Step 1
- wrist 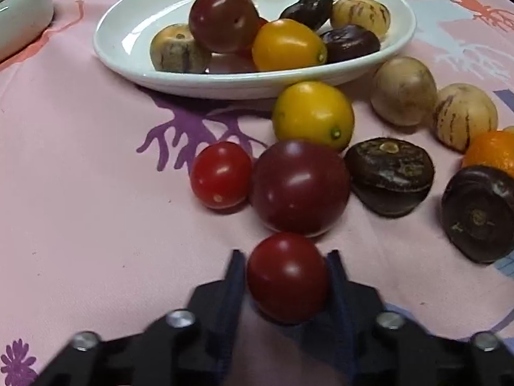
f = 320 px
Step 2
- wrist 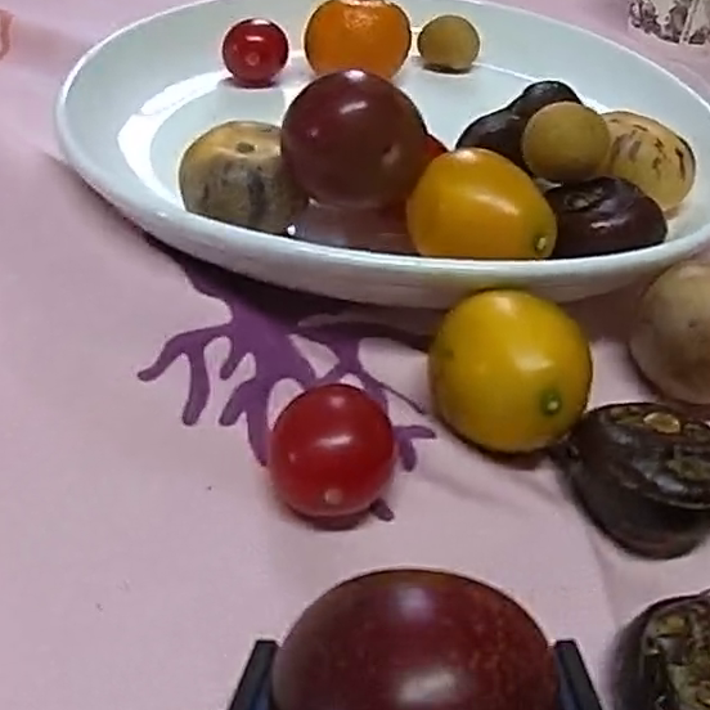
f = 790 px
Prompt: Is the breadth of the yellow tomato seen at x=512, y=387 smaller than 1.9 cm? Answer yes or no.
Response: no

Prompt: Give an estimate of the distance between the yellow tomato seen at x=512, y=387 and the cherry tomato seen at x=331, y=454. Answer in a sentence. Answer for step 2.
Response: They're about 4.2 cm apart.

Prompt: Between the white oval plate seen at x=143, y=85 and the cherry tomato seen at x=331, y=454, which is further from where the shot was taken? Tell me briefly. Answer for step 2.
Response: Looks like the white oval plate.

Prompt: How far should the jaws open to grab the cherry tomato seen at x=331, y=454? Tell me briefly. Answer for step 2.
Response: Maybe 2.8 cm.

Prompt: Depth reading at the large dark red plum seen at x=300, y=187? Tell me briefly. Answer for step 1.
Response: Depth: 11.3 cm.

